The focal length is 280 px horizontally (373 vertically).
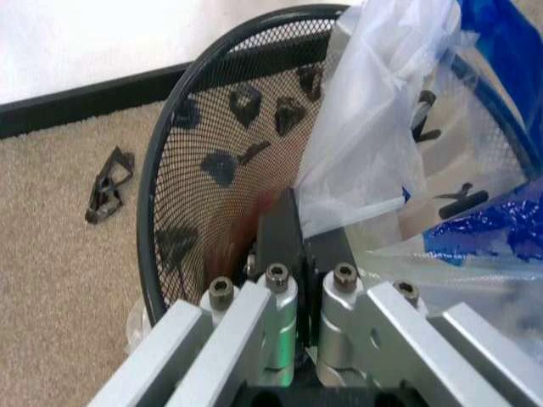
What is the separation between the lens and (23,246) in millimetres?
411

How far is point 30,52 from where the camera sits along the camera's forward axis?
1.313 ft

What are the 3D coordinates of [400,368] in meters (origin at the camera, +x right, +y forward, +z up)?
(0.032, 0.068, -0.030)

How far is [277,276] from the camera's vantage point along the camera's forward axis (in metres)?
0.091

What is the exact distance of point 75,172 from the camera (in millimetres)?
457

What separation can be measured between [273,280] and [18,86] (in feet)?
1.788

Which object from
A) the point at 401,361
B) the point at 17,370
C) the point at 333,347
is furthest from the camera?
the point at 17,370

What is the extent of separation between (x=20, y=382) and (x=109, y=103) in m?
0.334

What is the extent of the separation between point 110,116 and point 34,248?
201mm

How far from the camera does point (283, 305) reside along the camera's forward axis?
0.087 metres

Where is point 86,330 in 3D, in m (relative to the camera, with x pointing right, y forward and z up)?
(-0.252, 0.373, -0.129)

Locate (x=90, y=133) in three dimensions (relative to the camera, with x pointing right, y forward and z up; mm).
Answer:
(-321, 484, 95)

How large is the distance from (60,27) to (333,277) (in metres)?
0.483

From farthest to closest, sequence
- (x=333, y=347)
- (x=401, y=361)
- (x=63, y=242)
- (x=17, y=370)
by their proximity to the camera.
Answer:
1. (x=63, y=242)
2. (x=17, y=370)
3. (x=333, y=347)
4. (x=401, y=361)

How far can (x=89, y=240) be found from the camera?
41.7 cm

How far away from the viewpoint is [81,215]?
0.431 meters

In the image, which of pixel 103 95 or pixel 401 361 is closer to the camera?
pixel 401 361

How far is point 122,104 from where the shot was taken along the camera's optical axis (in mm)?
492

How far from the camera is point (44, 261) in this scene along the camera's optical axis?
0.404 meters

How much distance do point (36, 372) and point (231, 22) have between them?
46.6cm

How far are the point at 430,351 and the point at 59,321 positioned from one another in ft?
1.521

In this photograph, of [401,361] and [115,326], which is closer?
[401,361]

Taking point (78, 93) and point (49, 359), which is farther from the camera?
point (78, 93)
